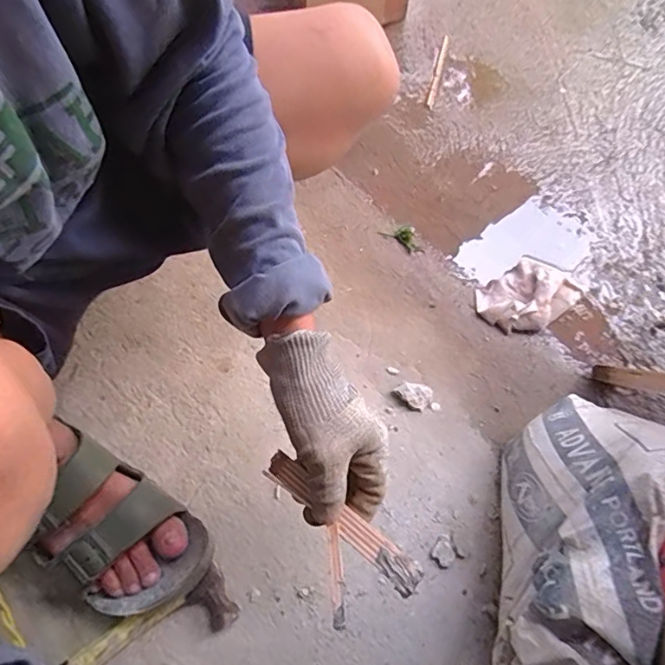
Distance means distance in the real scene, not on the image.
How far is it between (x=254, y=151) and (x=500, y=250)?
0.52m

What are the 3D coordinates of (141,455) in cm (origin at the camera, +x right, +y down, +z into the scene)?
(-20.7, 13.3, 54.3)

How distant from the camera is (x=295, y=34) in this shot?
0.40 metres

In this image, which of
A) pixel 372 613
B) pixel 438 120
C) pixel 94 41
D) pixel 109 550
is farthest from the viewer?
pixel 438 120

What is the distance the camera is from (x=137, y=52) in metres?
0.29

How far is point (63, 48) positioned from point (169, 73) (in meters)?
0.07

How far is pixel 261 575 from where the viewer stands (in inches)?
19.99

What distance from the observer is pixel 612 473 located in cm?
43.3

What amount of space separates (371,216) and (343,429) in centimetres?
48.6

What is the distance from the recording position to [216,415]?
575mm

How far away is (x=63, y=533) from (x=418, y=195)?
0.65 metres

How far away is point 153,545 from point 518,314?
533 millimetres

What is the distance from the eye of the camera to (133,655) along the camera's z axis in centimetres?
46.5

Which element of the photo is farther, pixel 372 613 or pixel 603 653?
pixel 372 613

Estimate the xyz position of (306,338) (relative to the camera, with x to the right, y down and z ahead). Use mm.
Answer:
(-18, 5, 353)

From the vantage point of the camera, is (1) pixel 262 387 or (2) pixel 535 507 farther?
(1) pixel 262 387

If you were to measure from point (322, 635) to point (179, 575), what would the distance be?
154 mm

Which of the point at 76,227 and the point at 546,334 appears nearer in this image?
the point at 76,227

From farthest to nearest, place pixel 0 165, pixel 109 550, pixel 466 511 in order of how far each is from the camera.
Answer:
pixel 466 511
pixel 109 550
pixel 0 165

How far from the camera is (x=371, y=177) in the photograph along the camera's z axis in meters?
0.80

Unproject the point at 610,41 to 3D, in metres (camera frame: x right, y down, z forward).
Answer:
(0.498, -0.521, 0.894)

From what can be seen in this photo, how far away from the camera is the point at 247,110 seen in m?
0.34

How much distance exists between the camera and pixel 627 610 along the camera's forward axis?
1.152ft
